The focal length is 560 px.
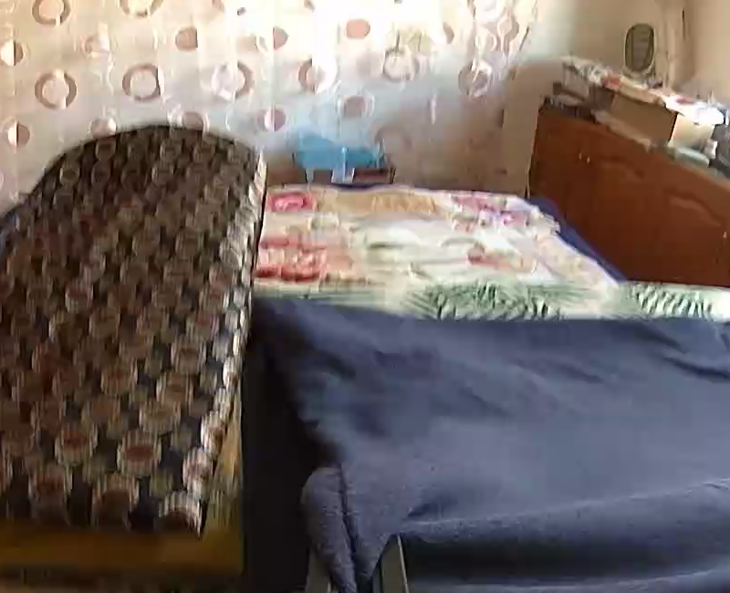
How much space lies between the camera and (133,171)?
342 mm

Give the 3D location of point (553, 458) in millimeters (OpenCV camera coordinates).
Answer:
(85, 70, 235)

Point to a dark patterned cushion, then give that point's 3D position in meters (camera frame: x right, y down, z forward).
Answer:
(79,351), at (-0.119, 0.019, 0.215)

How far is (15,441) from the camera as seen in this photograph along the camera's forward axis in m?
0.168

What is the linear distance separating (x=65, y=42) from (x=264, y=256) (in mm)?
1255

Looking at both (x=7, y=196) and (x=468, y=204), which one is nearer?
(x=468, y=204)

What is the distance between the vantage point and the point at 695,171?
4.872ft

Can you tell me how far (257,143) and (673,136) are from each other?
141.0 centimetres

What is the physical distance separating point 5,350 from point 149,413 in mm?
92

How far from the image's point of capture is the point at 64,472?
15.7cm

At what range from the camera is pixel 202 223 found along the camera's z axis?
0.291m

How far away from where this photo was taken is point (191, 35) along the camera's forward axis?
1731mm

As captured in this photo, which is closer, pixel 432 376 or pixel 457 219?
pixel 432 376

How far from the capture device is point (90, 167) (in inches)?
13.45

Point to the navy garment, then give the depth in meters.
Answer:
(645, 461), 0.243 meters

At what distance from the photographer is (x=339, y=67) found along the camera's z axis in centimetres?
194.3

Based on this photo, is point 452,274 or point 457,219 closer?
point 452,274

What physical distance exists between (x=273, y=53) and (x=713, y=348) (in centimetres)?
182.6

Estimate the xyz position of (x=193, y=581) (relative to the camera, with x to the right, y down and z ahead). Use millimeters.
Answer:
(-64, 103, 182)
